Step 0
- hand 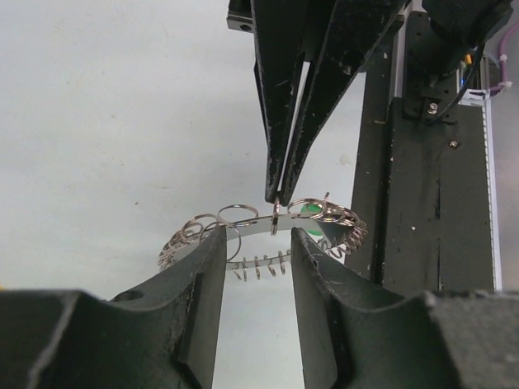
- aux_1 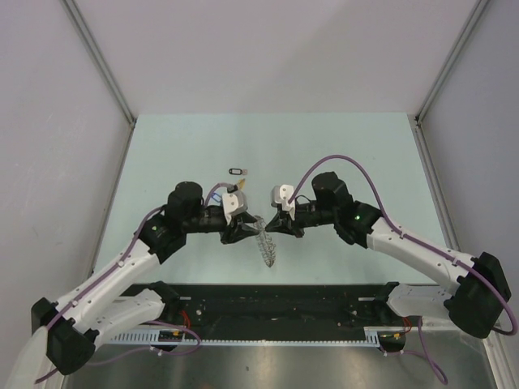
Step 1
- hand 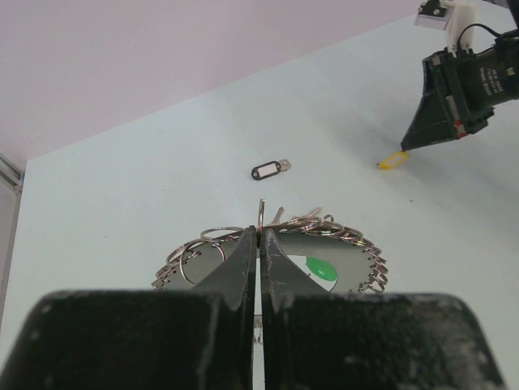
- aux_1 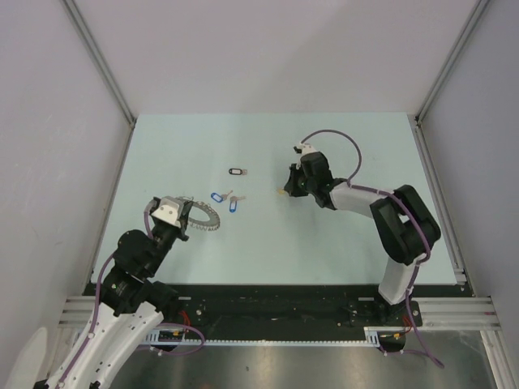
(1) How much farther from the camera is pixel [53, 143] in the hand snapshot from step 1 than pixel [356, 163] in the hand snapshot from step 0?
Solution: 0.230 m.
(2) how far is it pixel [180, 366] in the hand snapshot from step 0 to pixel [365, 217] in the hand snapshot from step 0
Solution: 0.347 m.
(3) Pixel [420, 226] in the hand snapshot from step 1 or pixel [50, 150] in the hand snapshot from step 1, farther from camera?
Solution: Pixel [50, 150] in the hand snapshot from step 1.
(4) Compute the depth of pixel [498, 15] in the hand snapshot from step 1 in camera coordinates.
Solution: 0.680 m.
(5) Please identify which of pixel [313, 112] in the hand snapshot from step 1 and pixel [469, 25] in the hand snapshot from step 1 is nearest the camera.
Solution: Pixel [469, 25] in the hand snapshot from step 1.
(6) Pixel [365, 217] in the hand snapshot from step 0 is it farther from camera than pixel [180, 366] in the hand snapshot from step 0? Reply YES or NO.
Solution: YES.
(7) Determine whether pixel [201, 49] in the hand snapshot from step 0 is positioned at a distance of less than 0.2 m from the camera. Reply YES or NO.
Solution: NO.
